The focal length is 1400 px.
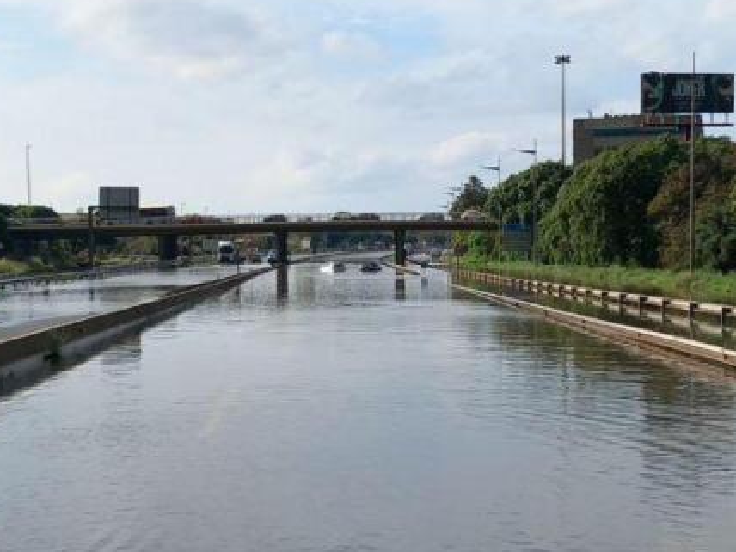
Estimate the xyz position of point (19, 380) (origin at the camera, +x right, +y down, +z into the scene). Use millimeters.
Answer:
(-6354, 1914, 25456)

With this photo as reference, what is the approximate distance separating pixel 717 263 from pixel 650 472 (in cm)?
6287

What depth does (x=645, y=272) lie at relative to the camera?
7942 cm

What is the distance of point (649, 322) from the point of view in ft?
140

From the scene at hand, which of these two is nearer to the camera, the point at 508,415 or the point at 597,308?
the point at 508,415

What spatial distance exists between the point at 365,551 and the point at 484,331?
30826 millimetres

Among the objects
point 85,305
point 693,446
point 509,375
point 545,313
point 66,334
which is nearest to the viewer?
point 693,446

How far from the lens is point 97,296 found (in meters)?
78.3

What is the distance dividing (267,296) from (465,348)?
139ft

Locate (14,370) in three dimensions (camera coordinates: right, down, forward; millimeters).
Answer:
(-6705, 1795, 26472)

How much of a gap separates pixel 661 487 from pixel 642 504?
0.99m

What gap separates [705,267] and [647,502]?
65.4m

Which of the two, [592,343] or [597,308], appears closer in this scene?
[592,343]

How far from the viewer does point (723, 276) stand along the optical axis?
227ft

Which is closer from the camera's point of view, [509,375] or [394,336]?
[509,375]

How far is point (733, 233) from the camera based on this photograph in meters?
74.0

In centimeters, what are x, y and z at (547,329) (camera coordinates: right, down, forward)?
(540, 160, 4194)

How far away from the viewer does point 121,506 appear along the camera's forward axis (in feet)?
38.5

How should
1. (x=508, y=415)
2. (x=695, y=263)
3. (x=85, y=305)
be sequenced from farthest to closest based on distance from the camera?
(x=695, y=263), (x=85, y=305), (x=508, y=415)

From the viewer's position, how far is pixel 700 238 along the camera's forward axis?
2987 inches

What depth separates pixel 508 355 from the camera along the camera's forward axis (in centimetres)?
3056

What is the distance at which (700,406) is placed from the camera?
65.4ft

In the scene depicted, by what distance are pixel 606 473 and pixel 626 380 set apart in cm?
1084
